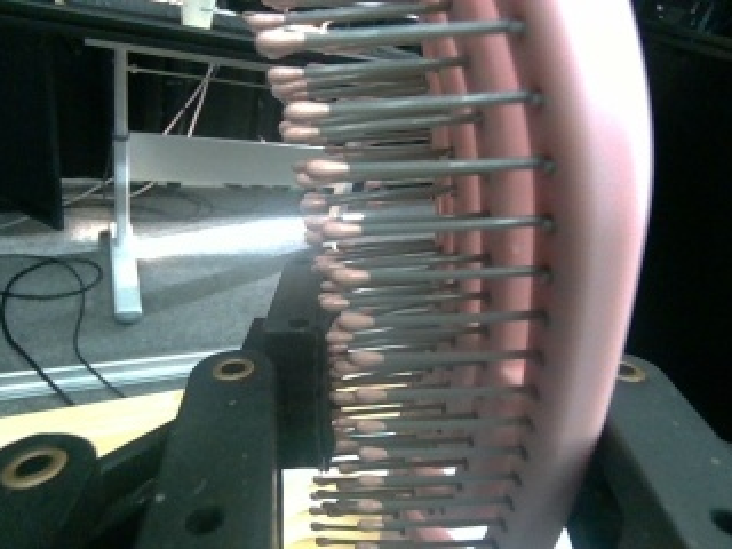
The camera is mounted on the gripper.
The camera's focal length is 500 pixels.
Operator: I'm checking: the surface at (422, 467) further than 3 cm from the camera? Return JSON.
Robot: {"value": true}
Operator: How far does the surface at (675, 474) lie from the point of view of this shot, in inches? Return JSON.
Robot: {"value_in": 2.2}
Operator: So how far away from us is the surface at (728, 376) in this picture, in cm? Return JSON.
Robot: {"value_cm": 112.4}
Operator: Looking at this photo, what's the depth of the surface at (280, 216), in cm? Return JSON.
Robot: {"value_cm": 201.9}
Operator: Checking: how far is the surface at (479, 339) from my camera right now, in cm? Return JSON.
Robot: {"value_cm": 6.7}
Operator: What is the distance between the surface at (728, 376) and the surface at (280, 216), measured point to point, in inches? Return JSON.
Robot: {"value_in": 60.5}
